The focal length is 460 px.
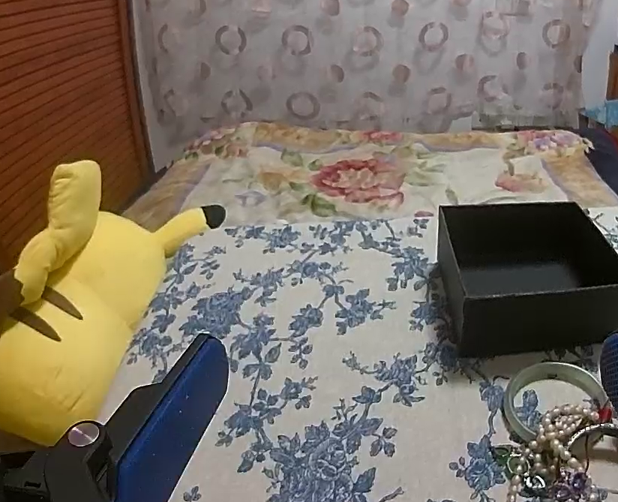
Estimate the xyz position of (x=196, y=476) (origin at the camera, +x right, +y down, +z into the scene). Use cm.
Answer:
(-7.4, 13.5, 25.2)

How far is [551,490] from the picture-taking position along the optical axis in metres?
0.20

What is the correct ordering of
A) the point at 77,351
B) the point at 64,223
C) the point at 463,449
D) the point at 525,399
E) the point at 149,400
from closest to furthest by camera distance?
the point at 149,400, the point at 463,449, the point at 525,399, the point at 77,351, the point at 64,223

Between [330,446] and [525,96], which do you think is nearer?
[330,446]

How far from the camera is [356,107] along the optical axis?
7.061ft

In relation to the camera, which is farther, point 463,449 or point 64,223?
point 64,223

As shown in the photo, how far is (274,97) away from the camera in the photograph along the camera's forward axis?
7.083ft

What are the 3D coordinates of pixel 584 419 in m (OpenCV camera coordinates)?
(0.157, 0.106, 0.227)

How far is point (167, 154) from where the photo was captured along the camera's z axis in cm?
235.3

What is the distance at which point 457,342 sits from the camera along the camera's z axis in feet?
1.02

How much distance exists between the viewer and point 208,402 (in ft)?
0.35

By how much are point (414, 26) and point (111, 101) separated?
1.44 metres

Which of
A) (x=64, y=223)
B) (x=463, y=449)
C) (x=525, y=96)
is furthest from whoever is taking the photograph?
(x=525, y=96)

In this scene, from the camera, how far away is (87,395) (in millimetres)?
489

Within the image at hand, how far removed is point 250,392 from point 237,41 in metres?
2.05

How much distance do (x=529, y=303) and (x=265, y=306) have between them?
21.1 centimetres

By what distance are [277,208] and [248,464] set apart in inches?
35.31

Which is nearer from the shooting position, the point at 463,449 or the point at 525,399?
the point at 463,449

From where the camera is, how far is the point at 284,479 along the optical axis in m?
0.25

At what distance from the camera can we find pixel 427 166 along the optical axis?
1297mm

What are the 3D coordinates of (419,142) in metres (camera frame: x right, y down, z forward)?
(0.353, -0.349, 1.435)

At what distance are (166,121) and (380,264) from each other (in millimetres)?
2126

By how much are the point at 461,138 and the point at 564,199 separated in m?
0.48
